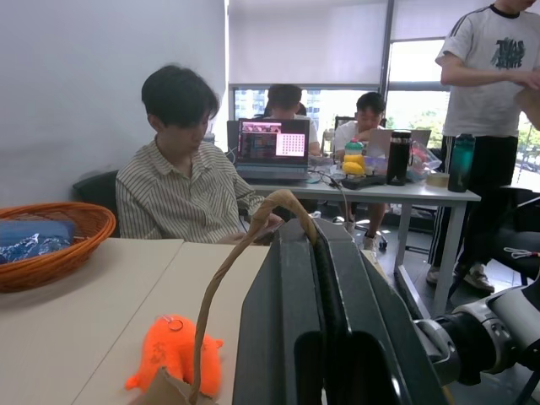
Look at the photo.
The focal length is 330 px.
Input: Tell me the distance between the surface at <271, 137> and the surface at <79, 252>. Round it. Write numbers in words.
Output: One hundred one centimetres
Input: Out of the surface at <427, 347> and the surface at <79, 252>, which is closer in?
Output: The surface at <427, 347>
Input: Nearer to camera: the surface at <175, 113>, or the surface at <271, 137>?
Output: The surface at <175, 113>
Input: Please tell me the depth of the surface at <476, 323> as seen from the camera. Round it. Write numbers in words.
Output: Thirty-three centimetres
